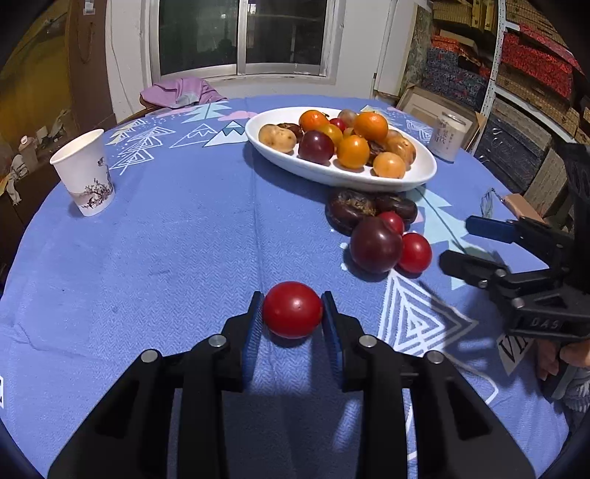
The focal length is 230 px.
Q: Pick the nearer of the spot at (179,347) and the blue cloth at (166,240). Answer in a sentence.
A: Comparing how far the spot at (179,347) and the blue cloth at (166,240) are from the camera, the nearer is the spot at (179,347).
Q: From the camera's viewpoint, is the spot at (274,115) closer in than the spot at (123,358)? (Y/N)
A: N
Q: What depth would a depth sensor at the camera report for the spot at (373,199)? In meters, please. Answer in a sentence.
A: The picture puts the spot at (373,199) at a depth of 0.195 m.
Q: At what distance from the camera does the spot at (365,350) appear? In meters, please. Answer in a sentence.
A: In this image, the depth of the spot at (365,350) is roughly 0.071 m.
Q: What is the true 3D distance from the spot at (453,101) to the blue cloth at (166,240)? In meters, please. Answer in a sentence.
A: In the real scene, the spot at (453,101) and the blue cloth at (166,240) are separated by 1.576 m, point to point.
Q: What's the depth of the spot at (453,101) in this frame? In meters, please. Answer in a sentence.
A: Relative to the camera, the spot at (453,101) sits at a depth of 0.910 m.
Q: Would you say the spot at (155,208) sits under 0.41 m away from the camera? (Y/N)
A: Y
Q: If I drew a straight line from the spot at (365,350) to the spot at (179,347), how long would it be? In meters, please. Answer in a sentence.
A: The spot at (365,350) and the spot at (179,347) are 0.105 m apart.
